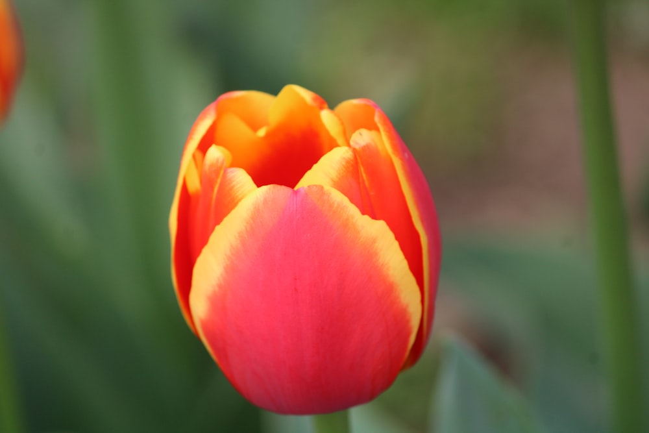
Query: depth of the tulip bud shape at (x=304, y=249)
In m, please. Leave out the unit.
Result: 0.229
Query: depth of the outer petal at (x=414, y=202)
In m, please. Leave out the unit.
Result: 0.238
Query: So how far is the tulip bud shape at (x=304, y=249) from the outer petal at (x=414, y=202) in m? Leave out the unit.
Result: 0.023
